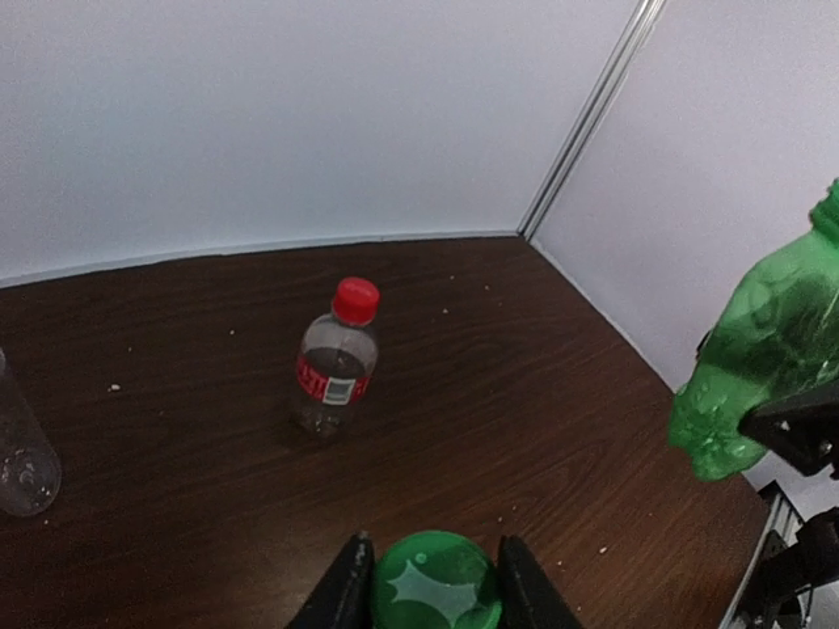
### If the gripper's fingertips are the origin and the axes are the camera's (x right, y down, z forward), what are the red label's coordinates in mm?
-74, -4, 237

